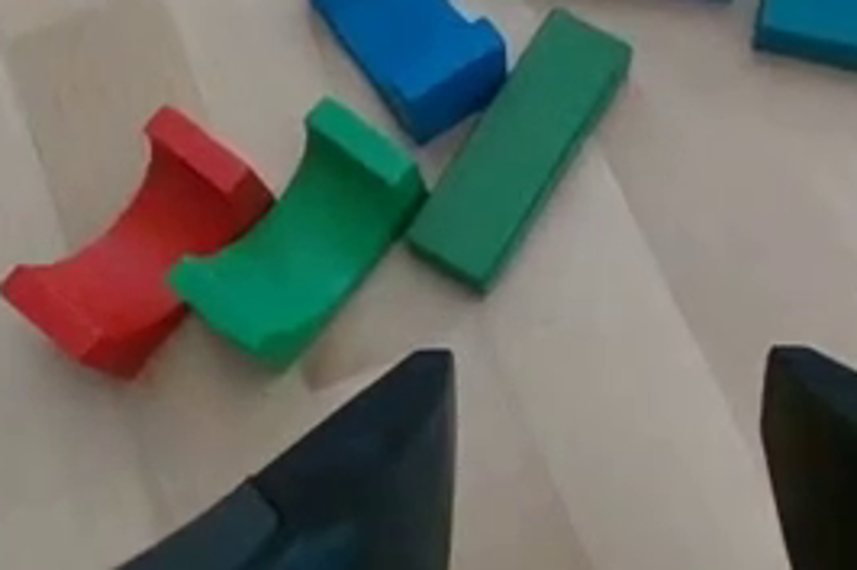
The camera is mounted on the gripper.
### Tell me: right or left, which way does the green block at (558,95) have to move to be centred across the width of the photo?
left

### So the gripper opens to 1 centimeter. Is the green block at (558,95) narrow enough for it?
no

